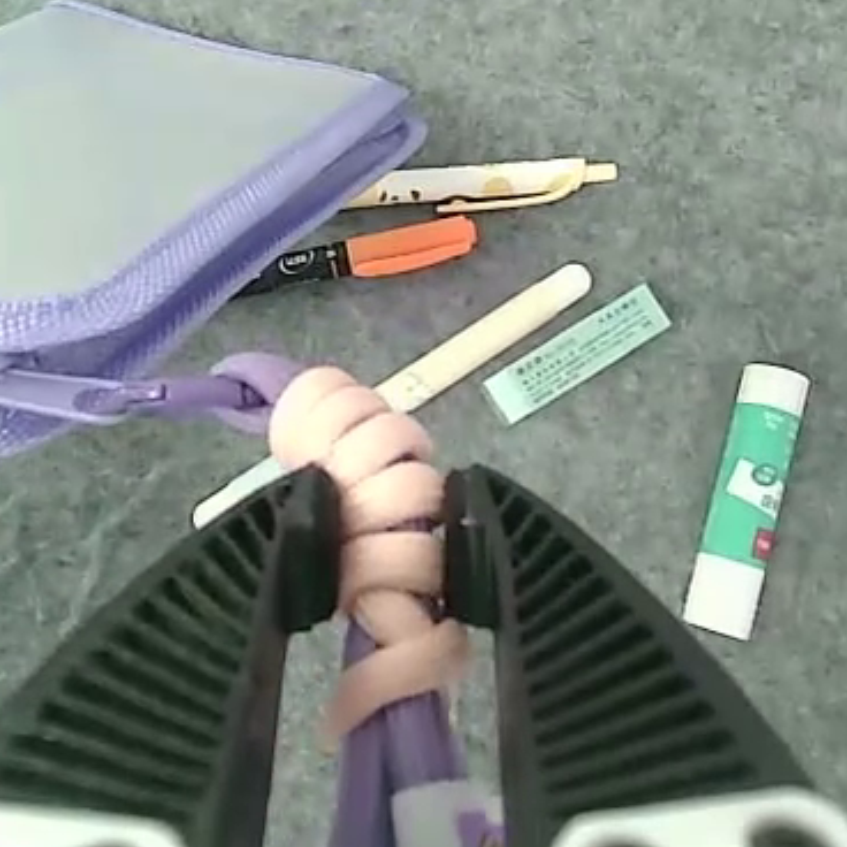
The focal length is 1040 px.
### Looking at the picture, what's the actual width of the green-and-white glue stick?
The green-and-white glue stick: about 2.0 centimetres.

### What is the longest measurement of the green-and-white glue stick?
My estimate is 8.3 centimetres.

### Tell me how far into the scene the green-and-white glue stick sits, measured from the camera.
31.4 centimetres from the camera.

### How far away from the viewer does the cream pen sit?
I'd say 33.8 centimetres.

